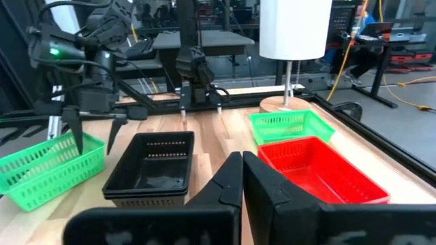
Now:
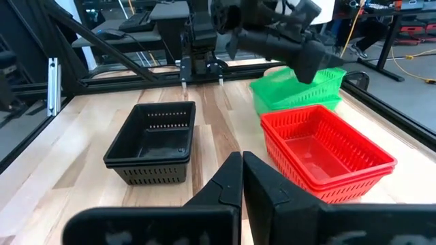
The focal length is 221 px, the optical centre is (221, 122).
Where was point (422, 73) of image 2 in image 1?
[415, 100]
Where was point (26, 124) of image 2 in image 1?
[22, 145]
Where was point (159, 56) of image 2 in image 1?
[159, 83]
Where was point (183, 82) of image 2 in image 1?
[182, 110]
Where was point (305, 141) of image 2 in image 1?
[302, 172]
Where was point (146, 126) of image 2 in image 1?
[145, 155]
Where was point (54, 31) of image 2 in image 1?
hidden
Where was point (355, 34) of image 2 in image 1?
[349, 62]
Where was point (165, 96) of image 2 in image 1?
[164, 124]
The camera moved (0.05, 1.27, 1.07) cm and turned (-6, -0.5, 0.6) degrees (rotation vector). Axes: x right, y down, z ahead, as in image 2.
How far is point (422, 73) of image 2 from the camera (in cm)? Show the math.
In image 1: (415, 100)
Lens distortion: small
Without the rotation = (415, 100) rotated by (6, 0.5, -0.6) degrees = (421, 74)
Disparity in x = 421 - 422 = -1 px, too small to triangulate
Estimated depth ≈ 271.8 cm
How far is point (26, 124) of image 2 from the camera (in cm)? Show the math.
In image 1: (22, 145)
Lens distortion: small
Without the rotation = (22, 145) rotated by (6, 0.5, -0.6) degrees = (27, 124)
Disparity in x = 27 - 26 = 1 px, too small to triangulate
Estimated depth ≈ 205.6 cm
